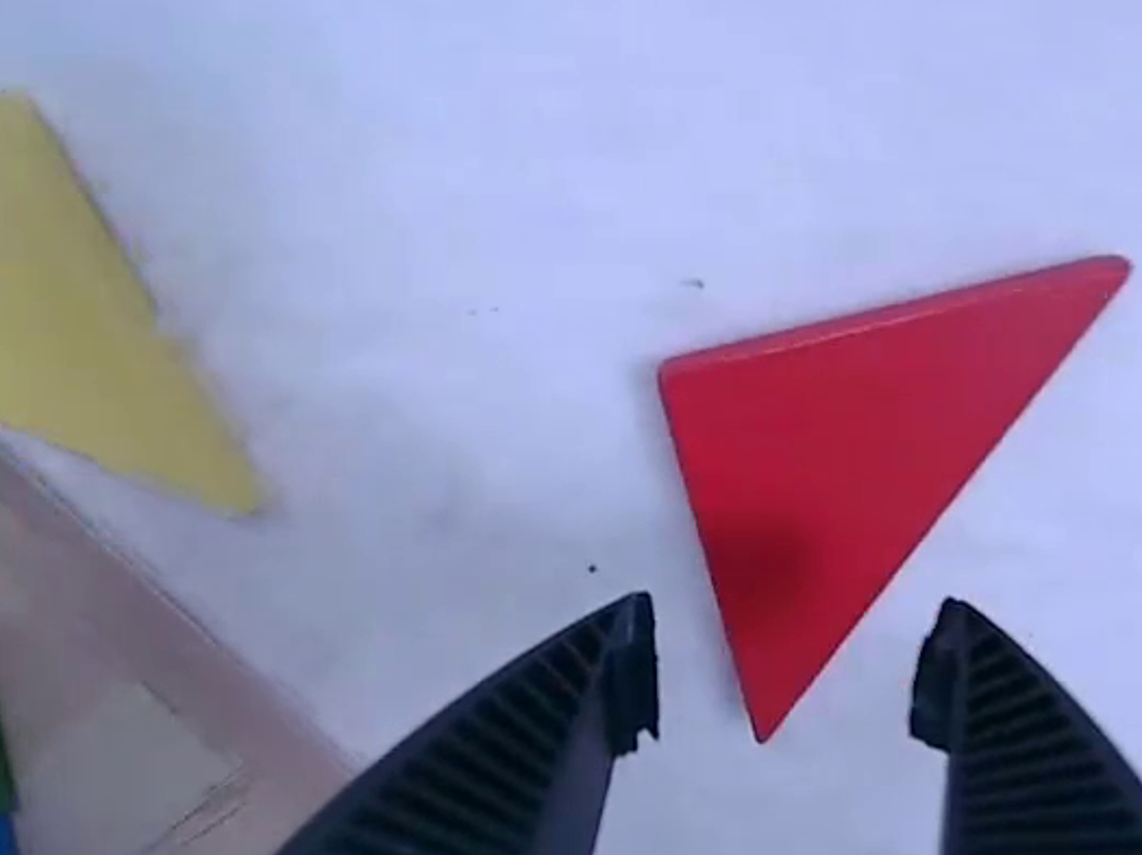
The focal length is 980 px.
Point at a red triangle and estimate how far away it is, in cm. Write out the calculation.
Position in the image: (862, 447)
Opposite edges: (739, 342), (948, 505)
Apparent span = sqrt((948 - 739)^2 + (505 - 342)^2) = 265 px
Actual span: about 4.3 cm
Depth = focal length * actual span / apparent span = 980 * 4.3 / 265 = 15.9 cm
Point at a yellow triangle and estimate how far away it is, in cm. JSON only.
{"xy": [88, 347], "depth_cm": 14.8}
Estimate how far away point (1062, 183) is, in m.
0.14
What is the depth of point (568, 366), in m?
0.15
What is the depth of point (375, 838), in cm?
8.6
